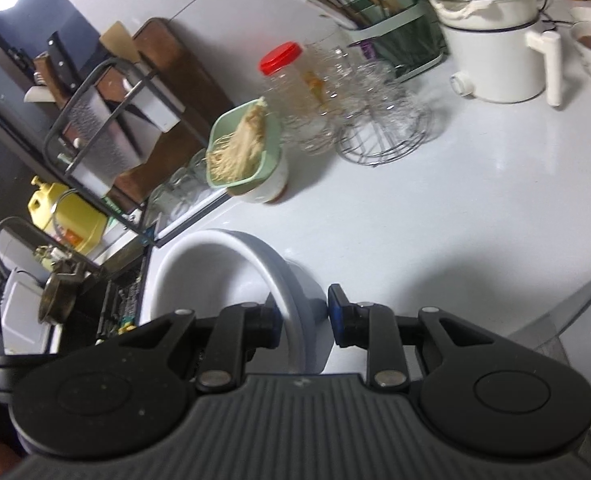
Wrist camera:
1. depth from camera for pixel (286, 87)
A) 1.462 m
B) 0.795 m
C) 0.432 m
C)
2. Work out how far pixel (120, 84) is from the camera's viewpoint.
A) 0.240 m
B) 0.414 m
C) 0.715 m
B)
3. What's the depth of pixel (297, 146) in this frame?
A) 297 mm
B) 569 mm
B)
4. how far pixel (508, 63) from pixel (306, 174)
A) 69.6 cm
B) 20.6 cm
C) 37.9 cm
C)
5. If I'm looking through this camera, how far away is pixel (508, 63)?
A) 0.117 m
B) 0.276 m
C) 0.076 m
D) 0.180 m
B)
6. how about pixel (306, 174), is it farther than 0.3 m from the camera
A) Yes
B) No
A)
